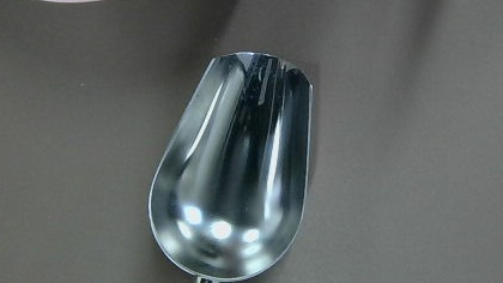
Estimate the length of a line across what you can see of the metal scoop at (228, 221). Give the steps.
True size ≈ 9.5 cm
Opposite edges: (149, 210), (296, 232)
Size in pixels = √((296 − 149)² + (232 − 210)²) = 149 px
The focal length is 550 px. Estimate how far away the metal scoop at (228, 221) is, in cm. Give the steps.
Depth = focal length × true size / size in pixels = 550 × 9.5 / 149 = 35.1 cm
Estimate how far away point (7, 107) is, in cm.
39.6
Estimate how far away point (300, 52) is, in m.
0.387
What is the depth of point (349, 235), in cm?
38.9
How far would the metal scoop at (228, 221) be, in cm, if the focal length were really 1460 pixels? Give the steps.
Depth = focal length × true size / size in pixels = 1460 × 9.5 / 149 = 93.1 cm
